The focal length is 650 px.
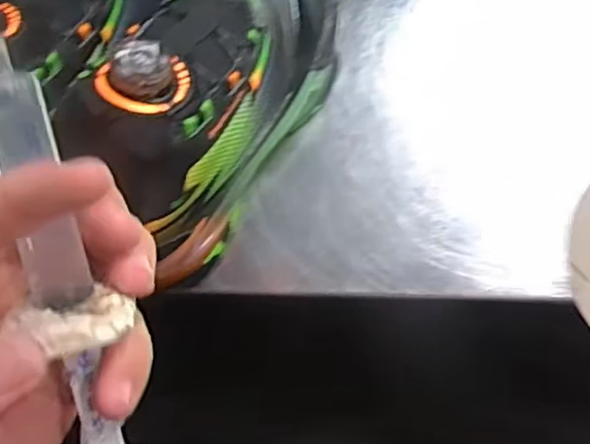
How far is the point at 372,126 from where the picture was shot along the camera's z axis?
1.312 feet

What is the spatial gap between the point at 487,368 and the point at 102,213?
40.3cm

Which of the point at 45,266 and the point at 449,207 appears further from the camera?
the point at 449,207

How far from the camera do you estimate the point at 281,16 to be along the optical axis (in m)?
0.354

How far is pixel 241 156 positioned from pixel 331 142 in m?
0.071

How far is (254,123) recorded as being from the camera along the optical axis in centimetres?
34.6

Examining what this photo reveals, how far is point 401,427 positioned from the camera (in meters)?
0.499

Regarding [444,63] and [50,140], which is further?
[444,63]

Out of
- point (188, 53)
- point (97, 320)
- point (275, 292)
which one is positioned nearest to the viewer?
point (97, 320)

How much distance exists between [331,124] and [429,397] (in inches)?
9.27

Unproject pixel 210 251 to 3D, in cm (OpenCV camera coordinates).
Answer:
(-4.8, 1.7, 38.4)

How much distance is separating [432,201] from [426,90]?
0.234ft

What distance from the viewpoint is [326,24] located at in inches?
14.90

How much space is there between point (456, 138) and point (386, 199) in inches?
2.28

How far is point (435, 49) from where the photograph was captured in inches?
16.03

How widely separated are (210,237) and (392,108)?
0.137m

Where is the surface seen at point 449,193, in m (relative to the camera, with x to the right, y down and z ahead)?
(0.095, -0.017, 0.393)

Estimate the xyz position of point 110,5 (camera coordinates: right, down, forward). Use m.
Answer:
(-0.100, -0.118, 0.358)

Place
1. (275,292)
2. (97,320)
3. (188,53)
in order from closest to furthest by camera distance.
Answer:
(97,320)
(188,53)
(275,292)

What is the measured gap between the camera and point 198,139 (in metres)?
0.315

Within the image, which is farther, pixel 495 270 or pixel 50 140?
pixel 495 270

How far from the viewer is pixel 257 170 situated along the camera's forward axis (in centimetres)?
38.8

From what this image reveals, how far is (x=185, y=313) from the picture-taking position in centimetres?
37.6
